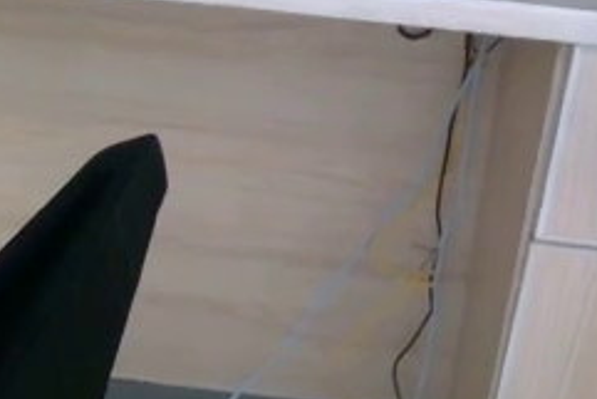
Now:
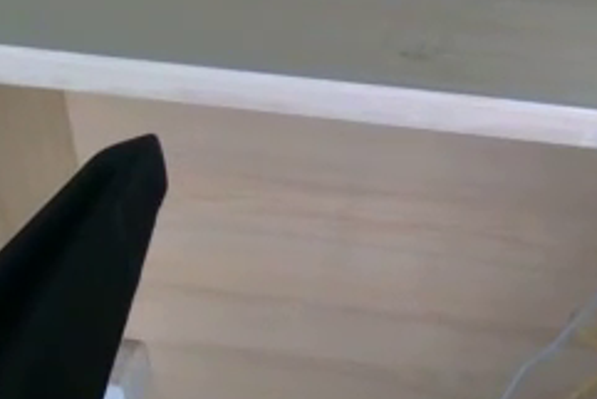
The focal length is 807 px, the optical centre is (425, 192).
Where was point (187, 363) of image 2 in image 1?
hidden
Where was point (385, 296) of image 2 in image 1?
[213, 229]
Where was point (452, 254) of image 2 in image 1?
[265, 187]
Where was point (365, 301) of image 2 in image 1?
[196, 234]
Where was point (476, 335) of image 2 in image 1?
[301, 268]
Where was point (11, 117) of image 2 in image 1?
out of view
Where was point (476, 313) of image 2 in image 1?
[297, 246]
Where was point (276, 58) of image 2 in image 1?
out of view
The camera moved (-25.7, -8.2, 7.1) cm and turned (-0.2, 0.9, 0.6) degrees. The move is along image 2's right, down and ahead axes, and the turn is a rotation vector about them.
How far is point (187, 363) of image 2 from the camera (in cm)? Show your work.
Match in image 1: hidden, so can't triangulate
Depth ≈ 115.5 cm
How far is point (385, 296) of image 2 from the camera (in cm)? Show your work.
Match in image 1: (213, 229)
Lens distortion: small
Corrected for the turn = (213, 229) rotated by (0.2, -0.9, -0.6) degrees = (200, 229)
Parallax in x = 200 - 385 = -185 px
Pixels from centre = 200 - 425 = -225 px
Depth = (focal length × move right - pixels from centre × move ahead) / parallax = (807 × (-25.7) - (-225) × 7.1) / (-185) = (-20739.9 - (-1597.5)) / (-185) = -19142.4 / (-185) = 103.5 cm
